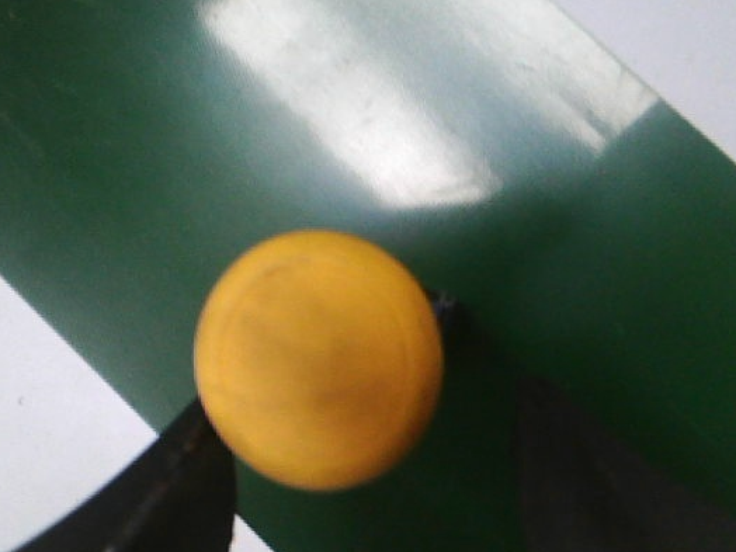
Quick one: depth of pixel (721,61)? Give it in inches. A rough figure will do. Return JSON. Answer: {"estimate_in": 9}
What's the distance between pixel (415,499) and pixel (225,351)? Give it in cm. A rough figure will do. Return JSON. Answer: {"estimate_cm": 10}
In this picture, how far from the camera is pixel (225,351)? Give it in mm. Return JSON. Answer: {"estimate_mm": 93}
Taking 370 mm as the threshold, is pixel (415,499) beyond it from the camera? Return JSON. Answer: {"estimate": false}
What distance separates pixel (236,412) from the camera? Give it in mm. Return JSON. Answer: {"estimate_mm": 93}
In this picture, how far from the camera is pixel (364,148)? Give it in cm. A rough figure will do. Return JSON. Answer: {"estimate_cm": 18}
